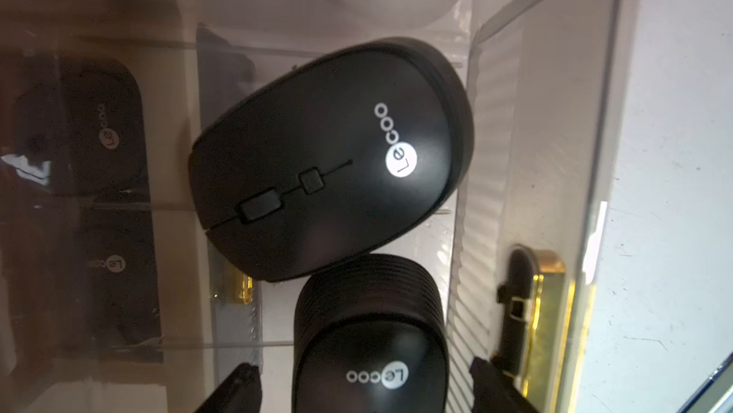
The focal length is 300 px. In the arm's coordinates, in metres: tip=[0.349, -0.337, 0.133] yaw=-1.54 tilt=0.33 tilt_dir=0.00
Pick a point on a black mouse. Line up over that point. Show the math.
Black mouse: at (371, 392)
Where the gripper would land: (362, 367)
Gap right in the image ≈ 0.003 m
Gap up in the image ≈ -0.009 m
Image right, in the arm's axes = (cos(yaw), sin(yaw)) = (cos(-1.54), sin(-1.54)) = (0.031, -1.000)
Image up, in the arm's axes = (-sin(yaw), cos(yaw)) = (1.000, 0.031)
Move = gap right × image right + gap up × image up = 0.003 × (0.031, -1.000) + (-0.009) × (1.000, 0.031) = (-0.009, -0.003) m
New position = tip + move = (0.349, -0.337) + (-0.009, -0.003) = (0.340, -0.340) m
Length of the move = √((-0.009)² + (-0.003)²) = 0.009 m
Lined up before the move (within 0.02 m)? 0.009 < 0.02, so yes
